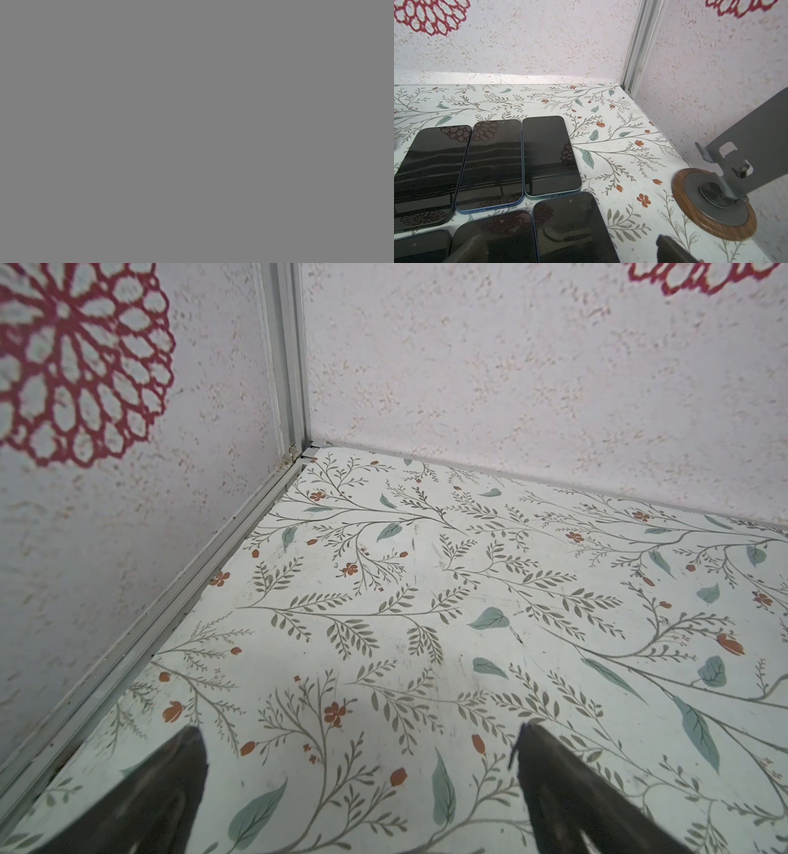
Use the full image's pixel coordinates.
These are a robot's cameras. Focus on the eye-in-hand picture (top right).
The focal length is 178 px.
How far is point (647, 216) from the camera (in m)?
0.205
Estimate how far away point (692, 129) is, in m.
0.335
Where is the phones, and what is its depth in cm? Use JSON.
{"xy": [495, 164], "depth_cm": 23.1}
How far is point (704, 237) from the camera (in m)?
0.194
